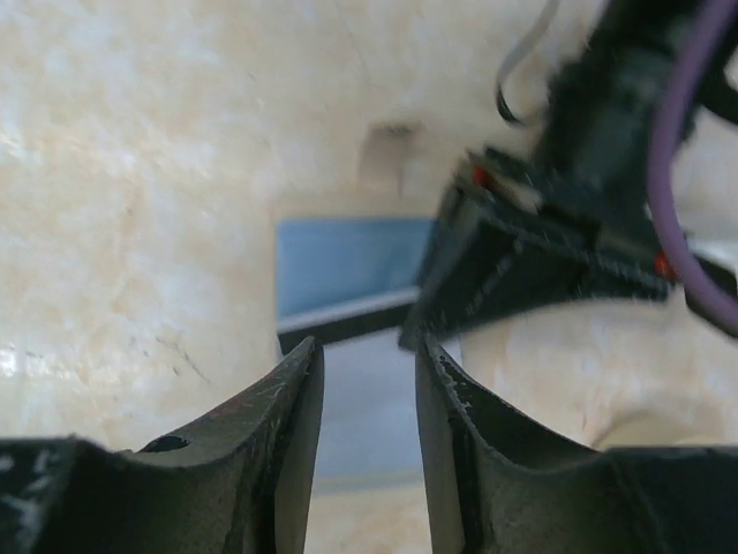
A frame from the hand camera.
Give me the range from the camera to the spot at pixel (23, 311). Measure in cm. Depth: 22.1 centimeters.
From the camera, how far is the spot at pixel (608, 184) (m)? 0.193 meters.
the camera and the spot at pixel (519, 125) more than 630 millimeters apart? no
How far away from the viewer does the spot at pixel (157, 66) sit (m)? I'd say 0.223 meters.
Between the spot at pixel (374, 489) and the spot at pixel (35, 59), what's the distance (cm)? I'd say 25.5 centimeters.
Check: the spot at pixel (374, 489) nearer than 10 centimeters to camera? no
